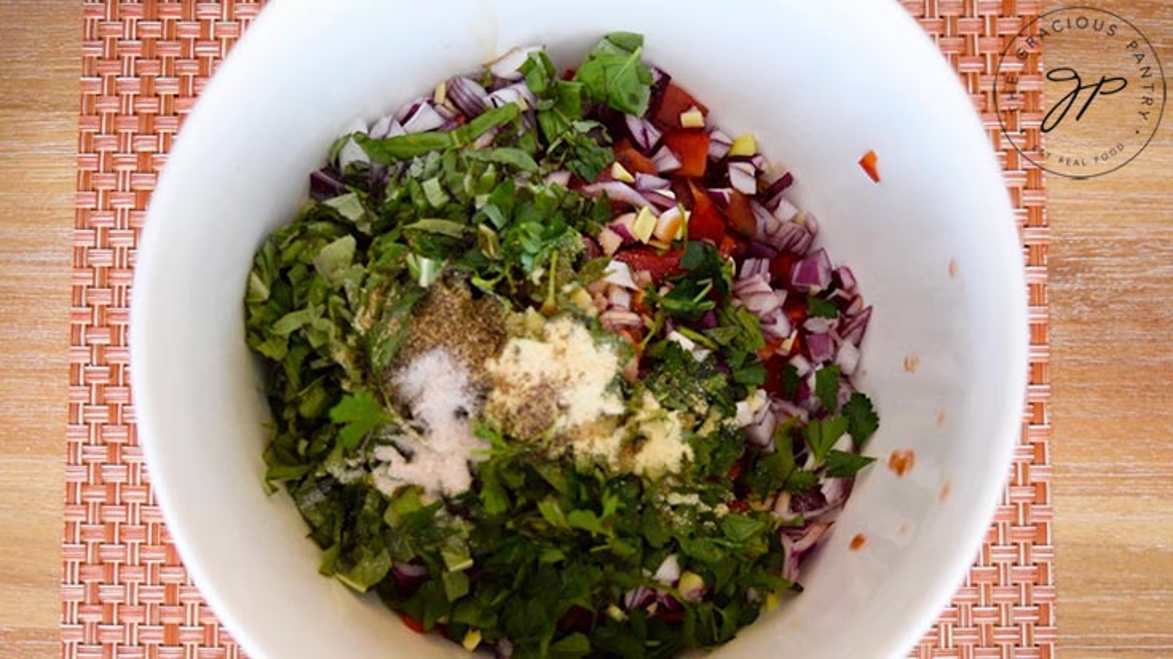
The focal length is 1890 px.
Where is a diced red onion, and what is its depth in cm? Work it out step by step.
Position in the image: (618, 192)
Edges: (584, 185), (650, 203)
Size in pixels = √((650 − 584)² + (203 − 185)²) = 68 px
True size ≈ 1.9 cm
Depth = focal length × true size / size in pixels = 1890 × 1.9 / 68 = 52.8 cm
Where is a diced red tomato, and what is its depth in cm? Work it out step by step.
Position in the image: (651, 260)
Edges: (615, 256), (679, 265)
Size in pixels = √((679 − 615)² + (265 − 256)²) = 65 px
True size ≈ 1.8 cm
Depth = focal length × true size / size in pixels = 1890 × 1.8 / 65 = 52.3 cm
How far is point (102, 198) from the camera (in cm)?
56.8
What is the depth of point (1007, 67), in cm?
57.7
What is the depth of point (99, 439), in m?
0.563
